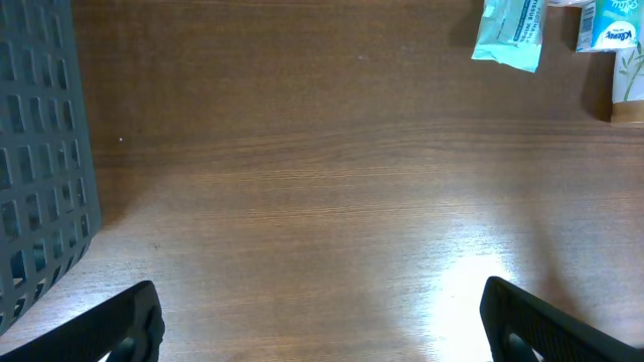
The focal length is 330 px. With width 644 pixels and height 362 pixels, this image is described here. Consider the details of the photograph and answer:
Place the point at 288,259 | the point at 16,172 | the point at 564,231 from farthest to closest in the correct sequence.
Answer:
the point at 564,231 → the point at 288,259 → the point at 16,172

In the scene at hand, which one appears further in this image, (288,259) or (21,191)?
(288,259)

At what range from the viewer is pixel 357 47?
1.191ft

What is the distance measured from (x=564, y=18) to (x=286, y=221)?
1.329 ft

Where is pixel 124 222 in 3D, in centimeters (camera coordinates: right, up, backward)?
(-22.9, -4.7, -37.3)

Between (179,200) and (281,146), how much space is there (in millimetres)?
133

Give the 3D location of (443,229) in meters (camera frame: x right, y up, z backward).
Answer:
(0.152, -0.061, -0.413)

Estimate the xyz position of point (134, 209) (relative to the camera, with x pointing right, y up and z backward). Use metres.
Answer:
(-0.216, -0.032, -0.371)

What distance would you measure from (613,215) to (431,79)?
0.32 metres

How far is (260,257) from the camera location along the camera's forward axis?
15.60 inches

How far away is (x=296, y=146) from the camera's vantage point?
0.38m

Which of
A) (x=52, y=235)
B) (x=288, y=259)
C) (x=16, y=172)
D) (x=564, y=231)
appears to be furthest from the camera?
(x=564, y=231)

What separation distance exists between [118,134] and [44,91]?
0.279ft

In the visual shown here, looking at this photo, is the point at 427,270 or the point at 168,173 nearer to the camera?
the point at 168,173

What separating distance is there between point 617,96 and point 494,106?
0.14m

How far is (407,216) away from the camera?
0.41 meters

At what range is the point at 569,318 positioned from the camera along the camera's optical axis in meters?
0.07

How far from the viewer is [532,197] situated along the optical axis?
41.7 cm

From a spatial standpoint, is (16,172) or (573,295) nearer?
(16,172)

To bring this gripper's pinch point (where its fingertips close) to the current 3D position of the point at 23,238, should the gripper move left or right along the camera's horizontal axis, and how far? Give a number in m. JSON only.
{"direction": "left", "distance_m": 0.220}

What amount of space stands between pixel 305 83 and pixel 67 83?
0.23m

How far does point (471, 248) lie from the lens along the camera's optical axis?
0.42 m

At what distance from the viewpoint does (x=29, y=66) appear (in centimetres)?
25.5

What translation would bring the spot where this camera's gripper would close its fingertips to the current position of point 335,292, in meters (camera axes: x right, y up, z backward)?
(0.016, -0.106, -0.319)

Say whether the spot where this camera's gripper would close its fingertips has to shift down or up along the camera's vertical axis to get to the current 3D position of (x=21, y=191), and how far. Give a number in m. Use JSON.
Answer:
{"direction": "up", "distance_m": 0.027}

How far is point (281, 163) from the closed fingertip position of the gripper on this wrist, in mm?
292

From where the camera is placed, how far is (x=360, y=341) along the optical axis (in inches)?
16.96
